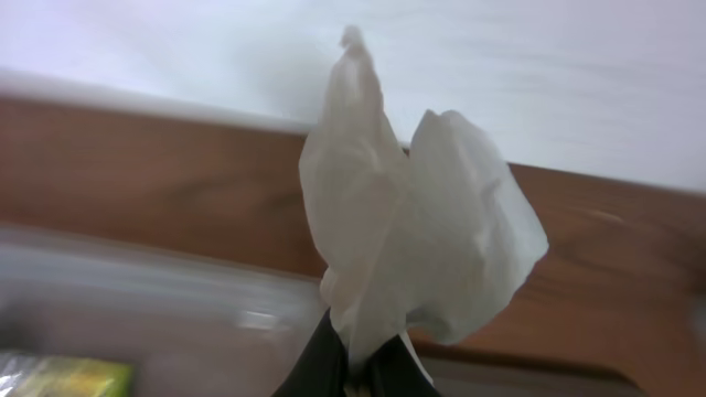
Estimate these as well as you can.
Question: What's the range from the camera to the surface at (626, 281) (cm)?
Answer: Roughly 37.4 cm.

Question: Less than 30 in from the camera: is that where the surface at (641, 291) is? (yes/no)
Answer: Yes.

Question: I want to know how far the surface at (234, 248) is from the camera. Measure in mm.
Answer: Roughly 317 mm.

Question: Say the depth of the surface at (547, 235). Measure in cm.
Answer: Roughly 38.3 cm.

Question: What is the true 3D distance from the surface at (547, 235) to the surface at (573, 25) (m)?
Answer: Roughly 0.209 m.

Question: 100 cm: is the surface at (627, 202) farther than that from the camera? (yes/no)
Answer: No.

